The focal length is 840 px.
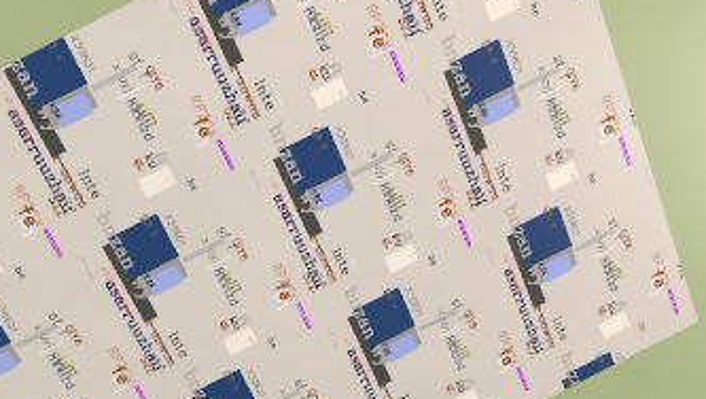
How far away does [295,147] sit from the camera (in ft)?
0.985

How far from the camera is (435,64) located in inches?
12.16

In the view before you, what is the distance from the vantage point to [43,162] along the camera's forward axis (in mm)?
276

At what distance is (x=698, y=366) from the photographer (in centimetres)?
36.9
